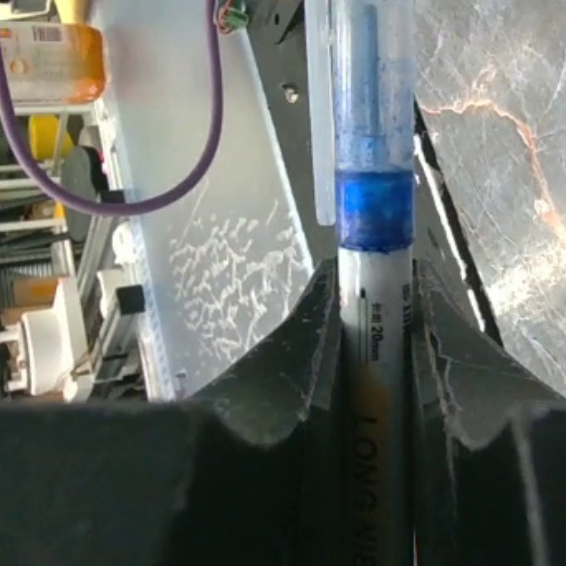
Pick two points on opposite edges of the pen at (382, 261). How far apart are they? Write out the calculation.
Real size ~ 1.1 cm
Endpoints: (338, 263), (411, 261)
Apparent size = sqrt((411 - 338)**2 + (263 - 261)**2) = 73 px
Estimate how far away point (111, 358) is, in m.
0.82
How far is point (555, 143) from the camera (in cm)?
22.5
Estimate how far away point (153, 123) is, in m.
0.64
